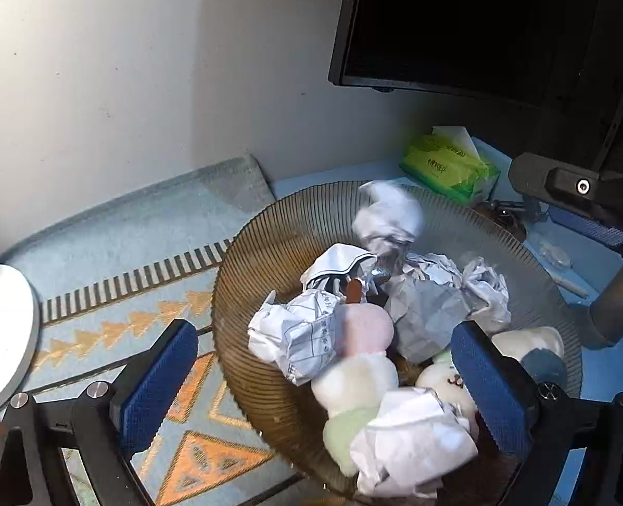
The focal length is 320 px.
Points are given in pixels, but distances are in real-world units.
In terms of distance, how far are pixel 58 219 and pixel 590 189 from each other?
0.410 metres

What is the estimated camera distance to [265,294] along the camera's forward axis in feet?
0.714

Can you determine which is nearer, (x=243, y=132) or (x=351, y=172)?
(x=243, y=132)

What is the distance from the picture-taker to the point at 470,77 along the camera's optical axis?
1.016 feet

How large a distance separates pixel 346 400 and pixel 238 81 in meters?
0.299

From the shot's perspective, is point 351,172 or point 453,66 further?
point 351,172

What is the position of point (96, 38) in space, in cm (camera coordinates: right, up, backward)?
(-18.4, 17.5, -17.6)

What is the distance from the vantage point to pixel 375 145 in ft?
1.540

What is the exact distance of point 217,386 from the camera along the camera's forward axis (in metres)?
0.206

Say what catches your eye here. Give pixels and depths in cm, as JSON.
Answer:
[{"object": "ribbed bowl", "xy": [263, 249], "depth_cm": 22.6}, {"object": "patterned mat", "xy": [200, 452], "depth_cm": 16.9}]

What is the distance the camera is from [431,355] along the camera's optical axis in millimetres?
214

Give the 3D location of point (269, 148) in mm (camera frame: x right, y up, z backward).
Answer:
(-51, 124, -366)

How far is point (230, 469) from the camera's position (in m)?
0.165

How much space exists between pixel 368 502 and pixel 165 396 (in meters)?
0.102

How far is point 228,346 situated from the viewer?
0.539ft

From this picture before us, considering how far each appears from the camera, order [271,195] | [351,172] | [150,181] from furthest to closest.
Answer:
[351,172] → [271,195] → [150,181]

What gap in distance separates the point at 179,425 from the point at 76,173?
24.5 cm

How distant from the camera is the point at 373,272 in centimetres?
22.3
